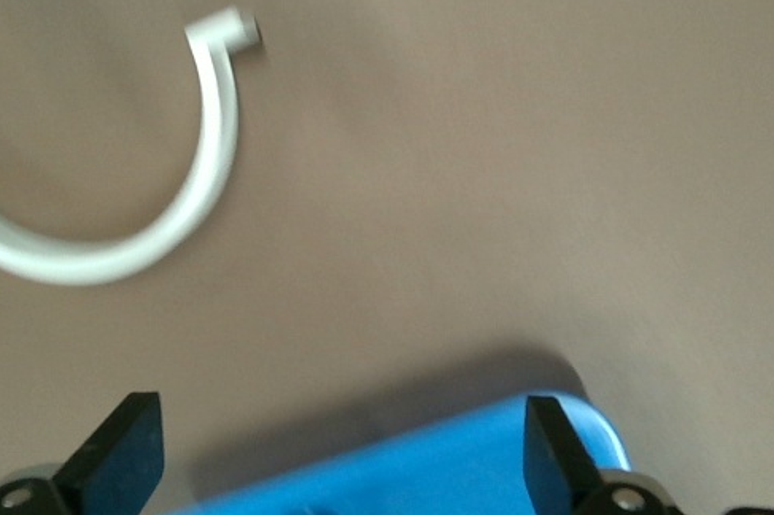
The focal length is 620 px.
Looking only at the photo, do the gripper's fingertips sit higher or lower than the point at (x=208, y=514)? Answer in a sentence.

The gripper's fingertips are higher in the photo.

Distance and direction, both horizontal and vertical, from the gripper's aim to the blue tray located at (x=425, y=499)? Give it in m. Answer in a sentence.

That's 0.033 meters right and 0.116 meters down.

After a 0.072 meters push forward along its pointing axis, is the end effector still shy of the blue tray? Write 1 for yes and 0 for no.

1

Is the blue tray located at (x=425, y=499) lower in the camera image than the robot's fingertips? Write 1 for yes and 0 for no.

1.

